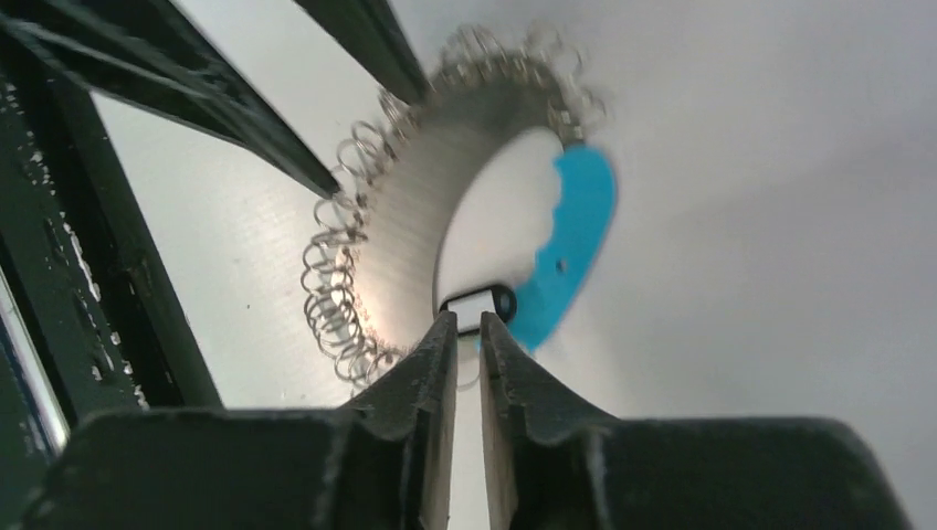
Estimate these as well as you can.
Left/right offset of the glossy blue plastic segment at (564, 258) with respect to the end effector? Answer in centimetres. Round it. Right: 5 centimetres
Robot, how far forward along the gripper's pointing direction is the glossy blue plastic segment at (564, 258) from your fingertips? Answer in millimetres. Roughly 72 millimetres
